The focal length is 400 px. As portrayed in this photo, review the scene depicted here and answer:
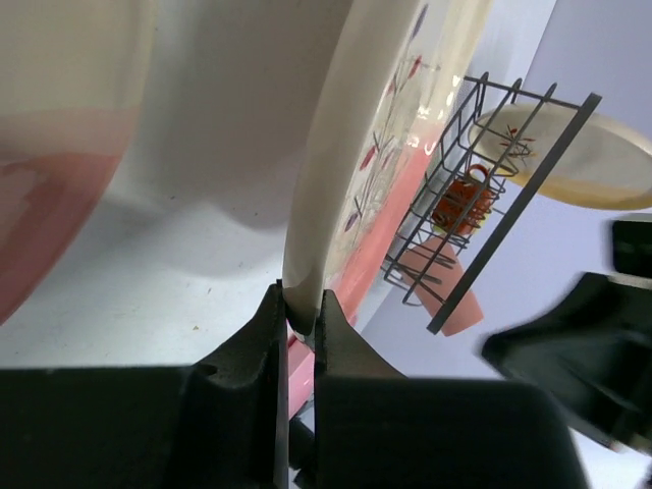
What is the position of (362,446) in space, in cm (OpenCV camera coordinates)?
(0.3, 1.5, 3.0)

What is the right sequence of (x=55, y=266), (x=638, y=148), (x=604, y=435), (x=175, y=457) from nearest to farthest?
(x=175, y=457), (x=55, y=266), (x=604, y=435), (x=638, y=148)

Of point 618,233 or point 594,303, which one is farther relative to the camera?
point 618,233

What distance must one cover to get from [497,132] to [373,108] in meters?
0.407

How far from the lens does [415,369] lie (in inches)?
34.50

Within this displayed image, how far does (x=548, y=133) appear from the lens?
400mm

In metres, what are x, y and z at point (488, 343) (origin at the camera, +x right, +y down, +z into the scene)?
(0.096, 0.056, 0.232)

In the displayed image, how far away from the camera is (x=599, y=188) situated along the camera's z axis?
451 millimetres

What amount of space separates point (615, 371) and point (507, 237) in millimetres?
706

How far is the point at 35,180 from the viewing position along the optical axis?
0.343 feet

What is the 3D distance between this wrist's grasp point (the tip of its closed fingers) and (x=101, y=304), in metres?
0.082

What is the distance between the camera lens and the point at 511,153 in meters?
0.465

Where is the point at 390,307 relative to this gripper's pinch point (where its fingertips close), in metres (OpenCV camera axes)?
(0.156, 0.119, 0.758)

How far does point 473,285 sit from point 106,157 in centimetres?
85.8

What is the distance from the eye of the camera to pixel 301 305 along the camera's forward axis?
0.392 feet

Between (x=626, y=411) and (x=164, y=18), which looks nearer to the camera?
(x=164, y=18)

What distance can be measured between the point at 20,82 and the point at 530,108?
0.408 meters

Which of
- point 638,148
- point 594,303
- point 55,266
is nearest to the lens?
point 55,266

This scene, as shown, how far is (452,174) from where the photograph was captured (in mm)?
475

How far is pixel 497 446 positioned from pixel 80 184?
12.5 centimetres

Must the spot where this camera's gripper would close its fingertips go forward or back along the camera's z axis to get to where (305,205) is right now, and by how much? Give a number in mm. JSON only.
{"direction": "back", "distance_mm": 46}

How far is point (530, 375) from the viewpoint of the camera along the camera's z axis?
0.215 metres

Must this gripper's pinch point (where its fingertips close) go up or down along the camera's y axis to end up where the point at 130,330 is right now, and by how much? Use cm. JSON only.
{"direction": "down", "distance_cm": 2.1}

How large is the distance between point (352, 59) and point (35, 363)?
0.499 ft

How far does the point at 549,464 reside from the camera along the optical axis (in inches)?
1.15

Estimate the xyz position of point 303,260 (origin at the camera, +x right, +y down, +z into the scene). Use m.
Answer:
(-0.006, 0.004, 0.112)

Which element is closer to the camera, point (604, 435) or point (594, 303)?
point (604, 435)
